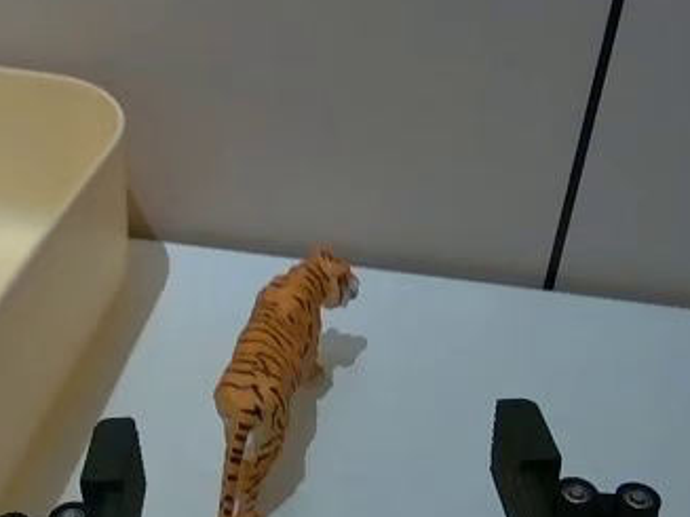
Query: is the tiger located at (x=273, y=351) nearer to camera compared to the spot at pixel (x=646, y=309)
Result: Yes
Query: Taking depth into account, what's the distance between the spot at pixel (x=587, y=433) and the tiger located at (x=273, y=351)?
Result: ~13.7 cm
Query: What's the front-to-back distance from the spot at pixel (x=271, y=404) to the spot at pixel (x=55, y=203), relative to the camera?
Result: ~12.3 cm
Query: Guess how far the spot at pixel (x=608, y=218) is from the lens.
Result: ~37.9 cm
